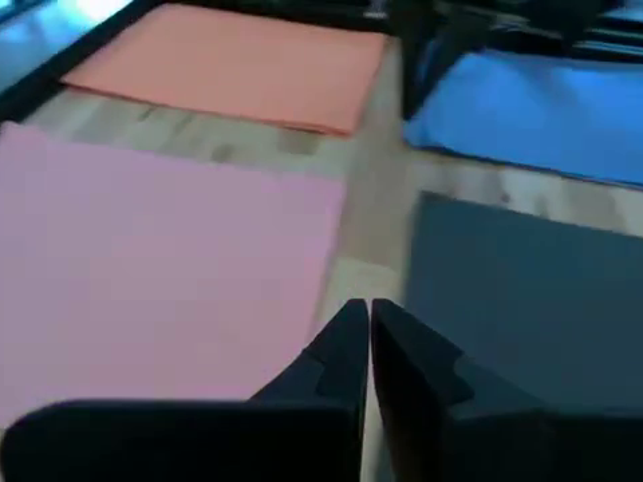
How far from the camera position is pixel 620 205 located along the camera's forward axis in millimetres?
343

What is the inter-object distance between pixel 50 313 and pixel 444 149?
32.0 centimetres

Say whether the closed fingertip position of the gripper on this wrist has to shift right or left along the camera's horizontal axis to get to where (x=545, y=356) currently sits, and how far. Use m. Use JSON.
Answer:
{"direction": "right", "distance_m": 0.116}

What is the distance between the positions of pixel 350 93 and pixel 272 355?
0.961ft

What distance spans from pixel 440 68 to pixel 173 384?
259 millimetres

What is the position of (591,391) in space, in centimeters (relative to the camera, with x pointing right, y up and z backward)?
(14.7, -8.2, -23.0)

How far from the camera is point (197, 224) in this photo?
0.999 ft

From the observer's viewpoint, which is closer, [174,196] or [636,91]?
[174,196]

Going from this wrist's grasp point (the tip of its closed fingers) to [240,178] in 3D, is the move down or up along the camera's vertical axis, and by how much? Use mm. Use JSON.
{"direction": "up", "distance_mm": 68}

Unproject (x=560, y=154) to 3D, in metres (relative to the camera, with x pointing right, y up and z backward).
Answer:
(0.214, 0.077, -0.383)

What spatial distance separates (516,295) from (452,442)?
241 mm

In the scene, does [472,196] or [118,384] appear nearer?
[118,384]

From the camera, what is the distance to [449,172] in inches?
14.09

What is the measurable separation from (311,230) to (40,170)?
0.22 metres

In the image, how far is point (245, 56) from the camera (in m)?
0.48

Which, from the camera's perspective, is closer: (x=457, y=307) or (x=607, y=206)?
(x=457, y=307)

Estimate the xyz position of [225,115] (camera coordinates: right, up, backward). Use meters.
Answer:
(-0.087, 0.114, -0.398)

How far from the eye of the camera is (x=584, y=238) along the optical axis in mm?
306

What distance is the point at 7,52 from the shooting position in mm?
449

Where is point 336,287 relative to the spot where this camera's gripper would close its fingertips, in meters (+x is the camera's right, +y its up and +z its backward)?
(-0.002, -0.009, -0.163)

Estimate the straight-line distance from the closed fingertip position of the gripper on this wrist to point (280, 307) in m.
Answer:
0.16

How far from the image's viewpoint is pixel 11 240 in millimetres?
291

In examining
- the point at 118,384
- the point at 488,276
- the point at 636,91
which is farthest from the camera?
the point at 636,91

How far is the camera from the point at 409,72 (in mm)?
293

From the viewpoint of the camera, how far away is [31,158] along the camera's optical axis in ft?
1.14

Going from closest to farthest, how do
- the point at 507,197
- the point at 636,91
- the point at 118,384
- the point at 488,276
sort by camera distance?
1. the point at 118,384
2. the point at 488,276
3. the point at 507,197
4. the point at 636,91

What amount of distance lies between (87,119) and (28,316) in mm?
208
